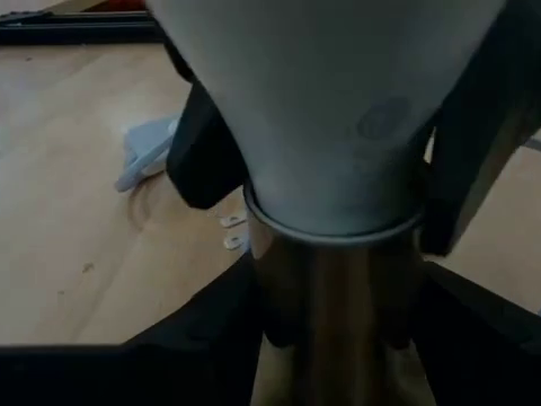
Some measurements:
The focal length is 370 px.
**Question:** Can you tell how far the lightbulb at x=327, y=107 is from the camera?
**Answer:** ~4.6 centimeters.

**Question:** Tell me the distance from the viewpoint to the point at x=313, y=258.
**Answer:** ~6.5 centimeters.

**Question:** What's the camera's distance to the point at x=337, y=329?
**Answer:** ~7.4 centimeters.

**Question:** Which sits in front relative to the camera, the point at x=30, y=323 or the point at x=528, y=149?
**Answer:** The point at x=30, y=323.

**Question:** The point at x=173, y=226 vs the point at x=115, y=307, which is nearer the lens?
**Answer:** The point at x=115, y=307.

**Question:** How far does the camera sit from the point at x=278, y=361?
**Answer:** ~8.8 centimeters.

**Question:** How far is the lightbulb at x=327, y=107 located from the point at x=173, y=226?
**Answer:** ~13.8 centimeters.

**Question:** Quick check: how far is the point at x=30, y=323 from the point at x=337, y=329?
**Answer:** ~12.2 centimeters.

